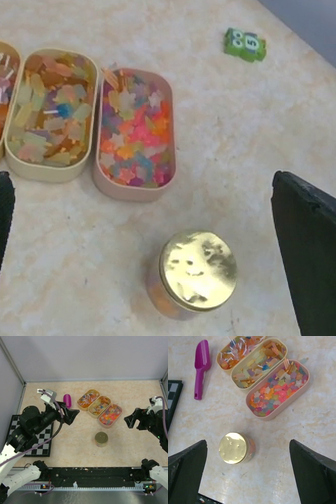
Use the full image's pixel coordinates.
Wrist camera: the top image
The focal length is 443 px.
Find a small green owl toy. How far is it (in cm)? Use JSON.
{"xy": [244, 43], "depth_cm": 75.1}
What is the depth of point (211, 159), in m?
0.619
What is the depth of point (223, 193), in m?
0.592
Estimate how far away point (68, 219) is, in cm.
52.2
